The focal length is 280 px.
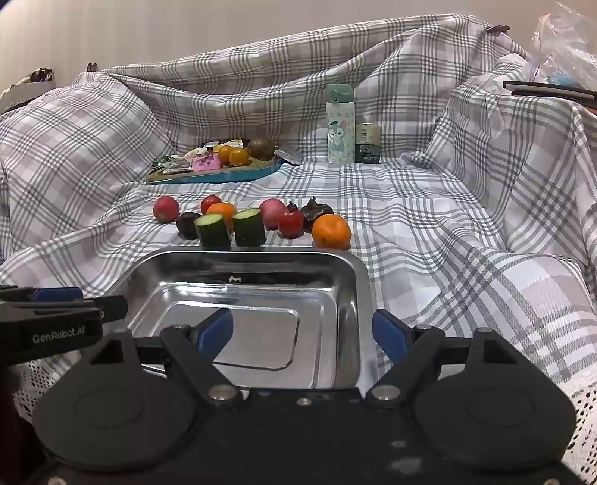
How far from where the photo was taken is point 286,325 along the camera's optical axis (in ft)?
0.774

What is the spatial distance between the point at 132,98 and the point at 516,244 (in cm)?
88.3

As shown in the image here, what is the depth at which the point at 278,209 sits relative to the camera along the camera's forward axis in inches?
13.39

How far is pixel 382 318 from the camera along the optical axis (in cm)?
11.6

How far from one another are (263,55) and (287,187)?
36.0 cm

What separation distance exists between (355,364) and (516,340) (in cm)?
10.5

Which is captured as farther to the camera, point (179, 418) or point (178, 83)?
point (178, 83)

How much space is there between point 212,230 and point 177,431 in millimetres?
272

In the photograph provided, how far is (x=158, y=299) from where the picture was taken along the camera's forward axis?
26.8 cm

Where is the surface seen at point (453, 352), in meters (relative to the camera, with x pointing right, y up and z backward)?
(0.047, -0.034, -0.075)

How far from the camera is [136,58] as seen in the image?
1.823 feet

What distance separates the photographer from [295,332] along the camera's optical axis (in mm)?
228

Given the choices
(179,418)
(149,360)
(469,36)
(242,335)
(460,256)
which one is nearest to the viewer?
(179,418)

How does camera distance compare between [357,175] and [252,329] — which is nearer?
[252,329]

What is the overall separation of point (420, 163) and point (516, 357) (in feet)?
1.908

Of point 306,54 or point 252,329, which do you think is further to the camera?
point 306,54

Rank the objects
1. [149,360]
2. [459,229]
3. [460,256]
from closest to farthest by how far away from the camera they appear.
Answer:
[149,360] < [460,256] < [459,229]

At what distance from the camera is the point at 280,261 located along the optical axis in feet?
0.916

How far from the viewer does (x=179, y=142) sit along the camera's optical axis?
68.0 cm

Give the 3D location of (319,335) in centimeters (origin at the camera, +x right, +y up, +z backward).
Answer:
(1.1, -7.4, -22.4)

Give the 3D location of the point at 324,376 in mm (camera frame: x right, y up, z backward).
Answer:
(13, -95, -188)

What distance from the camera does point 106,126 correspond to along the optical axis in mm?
489

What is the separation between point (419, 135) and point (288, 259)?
0.481 metres
